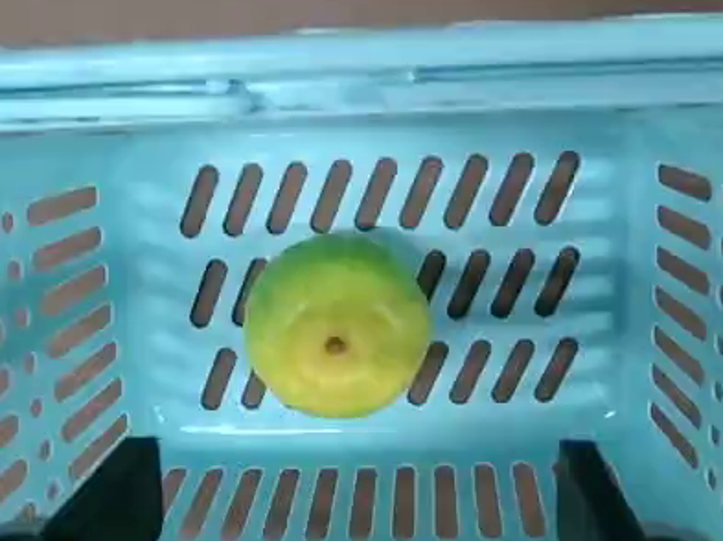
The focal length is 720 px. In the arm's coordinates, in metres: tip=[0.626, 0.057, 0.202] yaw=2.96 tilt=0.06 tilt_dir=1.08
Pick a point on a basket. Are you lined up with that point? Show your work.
Basket: pixel (545, 46)
Where the gripper would land: (393, 273)
Offset right in the picture ≈ 0.040 m
Offset up in the picture ≈ 0.087 m
Picture right, in the arm's axes = (cos(yaw), sin(yaw)) = (cos(2.96), sin(2.96)) = (-0.984, 0.181)
Picture up, in the arm's axes = (-sin(yaw), cos(yaw)) = (-0.181, -0.984)
Move = offset right × picture right + offset up × picture up = 0.040 × (-0.984, 0.181) + 0.087 × (-0.181, -0.984) = (-0.055, -0.078) m
New position = tip + move = (0.626, 0.057) + (-0.055, -0.078) = (0.571, -0.021) m
Distance to move = √((-0.055)² + (-0.078)²) = 0.095 m
Lined up (within 0.02 m)? 0.095 ≥ 0.02, so no
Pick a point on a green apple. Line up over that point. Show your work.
Green apple: pixel (339, 328)
Where the gripper would land: (393, 273)
Offset right in the picture ≈ -0.022 m
Offset up in the picture ≈ -0.018 m
Picture right, in the arm's axes = (cos(yaw), sin(yaw)) = (cos(2.96), sin(2.96)) = (-0.984, 0.181)
Picture up, in the arm's axes = (-sin(yaw), cos(yaw)) = (-0.181, -0.984)
Move = offset right × picture right + offset up × picture up = -0.022 × (-0.984, 0.181) + (-0.018) × (-0.181, -0.984) = (0.025, 0.014) m
New position = tip + move = (0.626, 0.057) + (0.025, 0.014) = (0.651, 0.071) m
Distance to move = √(0.025² + 0.014²) = 0.029 m
Lined up before moving (within 0.02 m)? 0.029 ≥ 0.02, so no
